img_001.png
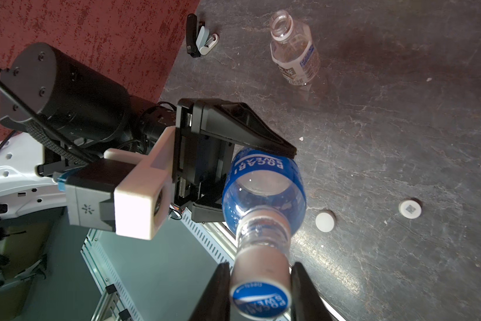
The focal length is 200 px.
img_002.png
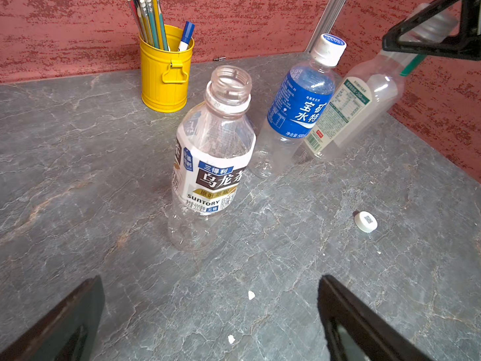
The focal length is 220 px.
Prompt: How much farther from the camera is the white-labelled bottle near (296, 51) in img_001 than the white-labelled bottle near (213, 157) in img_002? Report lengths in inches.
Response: 4.6 inches

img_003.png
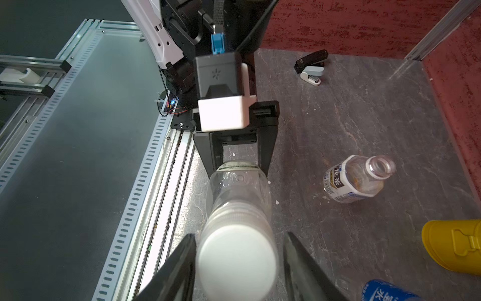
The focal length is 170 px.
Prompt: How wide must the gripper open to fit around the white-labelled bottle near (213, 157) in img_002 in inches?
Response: 2.3 inches

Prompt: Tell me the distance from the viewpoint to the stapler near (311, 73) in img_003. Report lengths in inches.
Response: 20.9 inches

